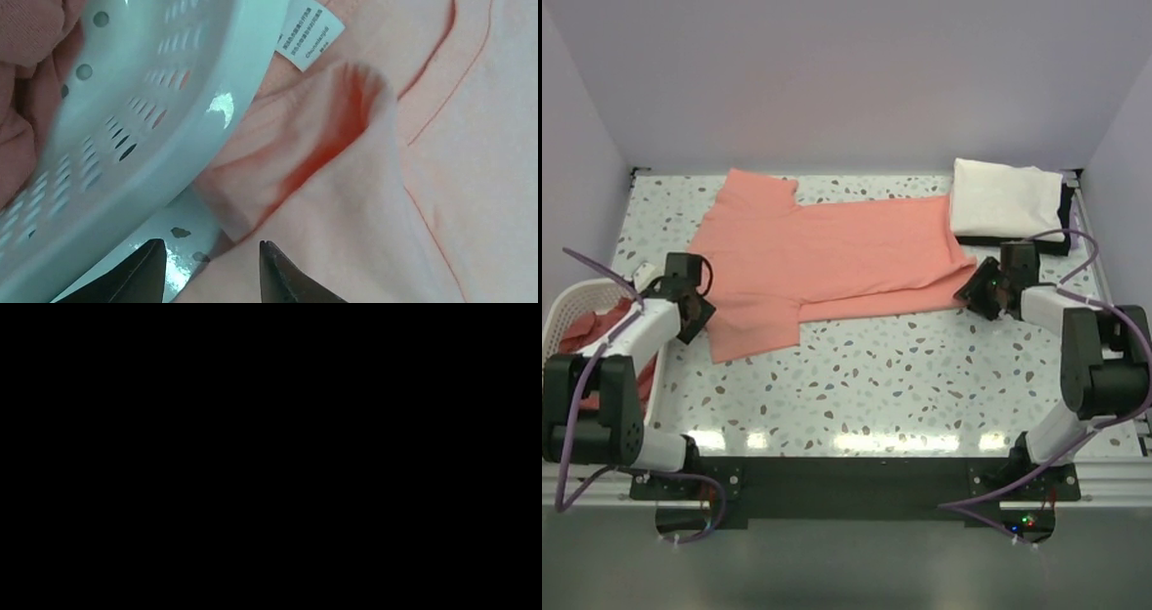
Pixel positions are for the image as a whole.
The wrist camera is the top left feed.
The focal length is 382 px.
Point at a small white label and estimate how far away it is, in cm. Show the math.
Position in the image: (308, 31)
Opposite edges: (282, 57), (322, 4)
Size in the image = sqrt((322 - 282)^2 + (57 - 4)^2) = 66 px
Real size ≈ 2.7 cm
Distance from the camera = focal length * real size / size in the image = 382 * 2.7 / 66 = 15.6 cm
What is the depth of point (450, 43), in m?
0.18
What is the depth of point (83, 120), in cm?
14.6
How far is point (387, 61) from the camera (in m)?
0.17
